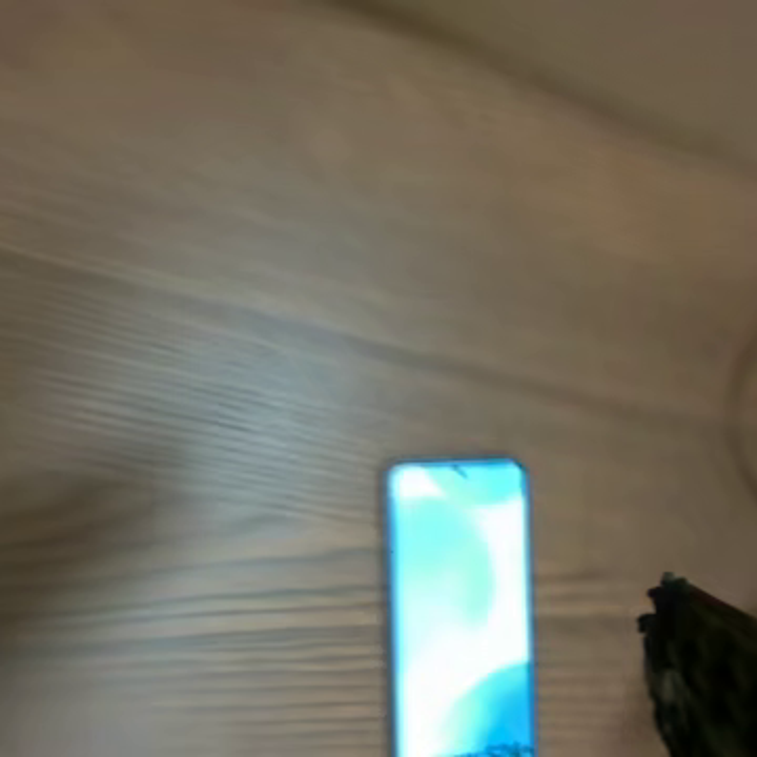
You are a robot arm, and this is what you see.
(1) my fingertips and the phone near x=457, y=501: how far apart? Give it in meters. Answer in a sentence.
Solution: Measured at the fingertips, my distance to the phone near x=457, y=501 is 0.257 m.
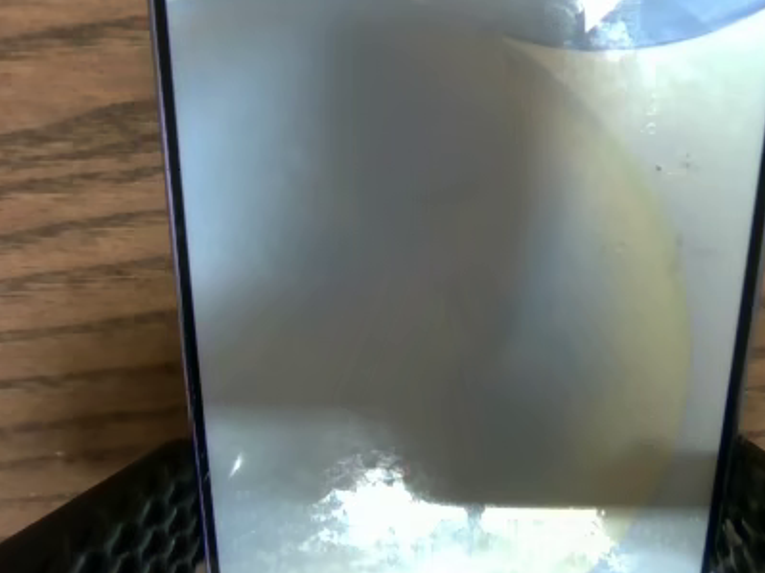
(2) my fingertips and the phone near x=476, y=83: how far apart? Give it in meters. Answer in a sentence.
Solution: Measured at the fingertips, my distance to the phone near x=476, y=83 is 0.058 m.
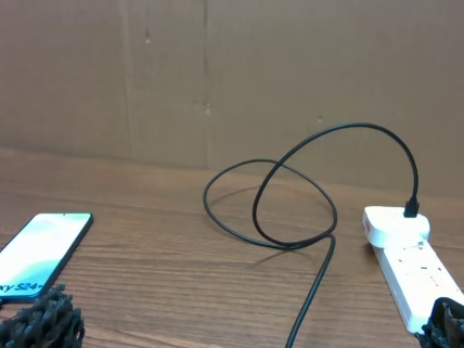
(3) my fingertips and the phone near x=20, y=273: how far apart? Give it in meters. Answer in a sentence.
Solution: Measured at the fingertips, my distance to the phone near x=20, y=273 is 0.366 m.
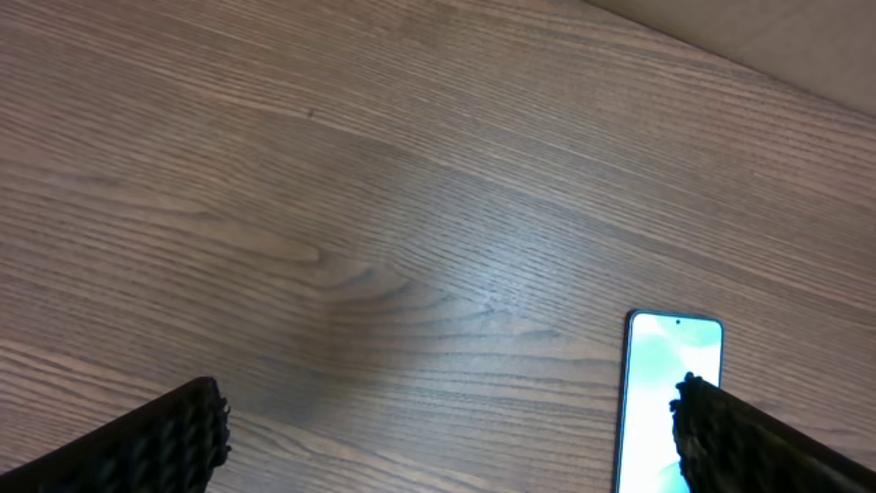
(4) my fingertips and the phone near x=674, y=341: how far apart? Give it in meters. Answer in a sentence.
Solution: Measured at the fingertips, my distance to the phone near x=674, y=341 is 0.299 m.
